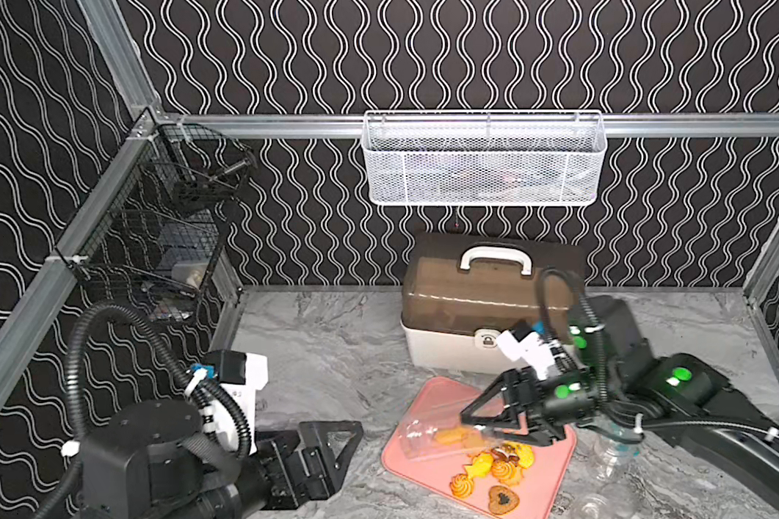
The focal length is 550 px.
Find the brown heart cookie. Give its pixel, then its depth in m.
(500, 499), 0.909 m
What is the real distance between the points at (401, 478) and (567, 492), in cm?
28.3
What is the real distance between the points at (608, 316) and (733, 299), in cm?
82.2
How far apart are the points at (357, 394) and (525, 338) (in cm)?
49.6
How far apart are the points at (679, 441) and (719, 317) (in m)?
0.766
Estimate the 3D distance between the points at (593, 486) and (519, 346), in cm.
39.4
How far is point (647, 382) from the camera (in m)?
0.534
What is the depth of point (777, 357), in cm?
117.2
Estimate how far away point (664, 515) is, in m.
0.904
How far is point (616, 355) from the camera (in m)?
0.554
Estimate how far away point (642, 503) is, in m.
0.917
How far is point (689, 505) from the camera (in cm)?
91.7
